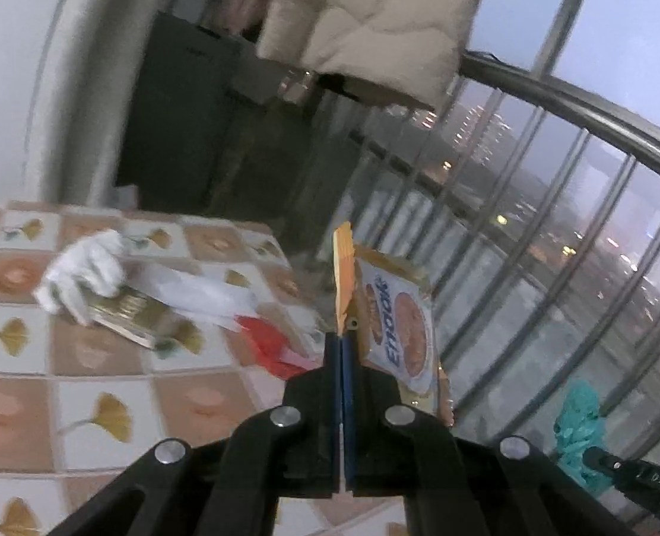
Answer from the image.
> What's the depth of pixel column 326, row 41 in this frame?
Around 30.3 inches
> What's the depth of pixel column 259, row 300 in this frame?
Around 18.4 inches
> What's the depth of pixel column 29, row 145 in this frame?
Around 24.1 inches
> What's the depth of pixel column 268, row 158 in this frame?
Around 62.4 inches
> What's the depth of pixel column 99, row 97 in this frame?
Around 26.1 inches
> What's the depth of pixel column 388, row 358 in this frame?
Around 4.9 inches
